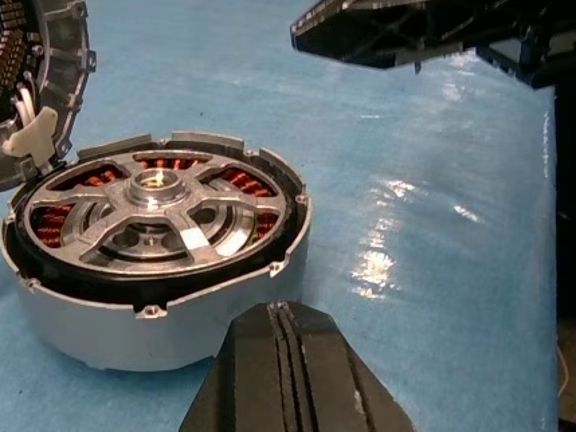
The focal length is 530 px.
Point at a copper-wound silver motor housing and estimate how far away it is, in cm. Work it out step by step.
Position in the image: (151, 242)
Opposite edges: (22, 299), (306, 196)
Size in the image = √((306 - 22)² + (299 - 196)²) = 302 px
Real size ≈ 9.0 cm
Depth = focal length × real size / size in the image = 530 × 9.0 / 302 = 15.8 cm
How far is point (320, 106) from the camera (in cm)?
28.4
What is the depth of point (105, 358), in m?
0.151
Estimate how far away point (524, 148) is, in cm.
26.0
